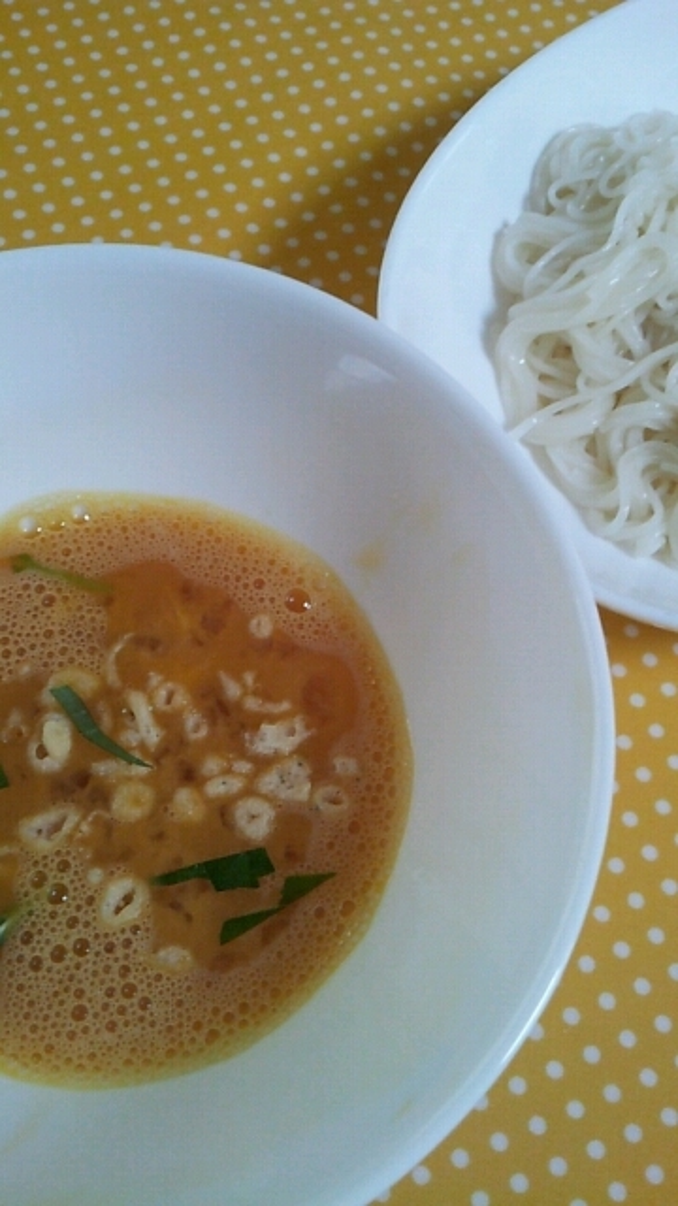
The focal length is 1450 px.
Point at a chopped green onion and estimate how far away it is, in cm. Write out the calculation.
Position in the image: (223, 871)
Edge pixels: (151, 880), (272, 863)
Span in pixels = √((272 − 151)² + (880 − 863)²) = 122 px
Actual span ≈ 2.5 cm
Depth = focal length × actual span / span in pixels = 1450 × 2.5 / 122 = 29.7 cm
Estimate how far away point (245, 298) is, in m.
0.300
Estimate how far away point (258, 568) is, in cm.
33.8
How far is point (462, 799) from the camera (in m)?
0.286
